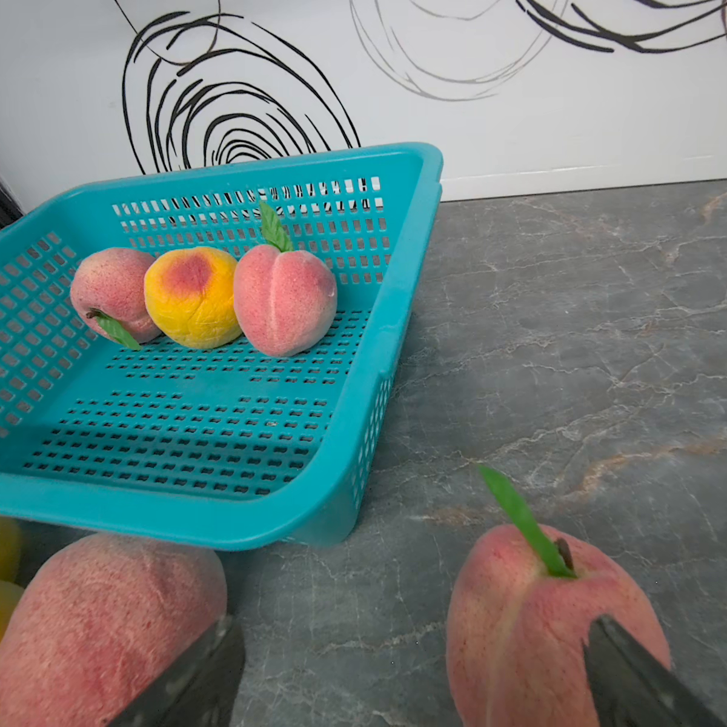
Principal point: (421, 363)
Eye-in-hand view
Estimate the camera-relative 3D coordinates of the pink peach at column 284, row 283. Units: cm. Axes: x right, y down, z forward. [-8.8, -4.9, 27.3]
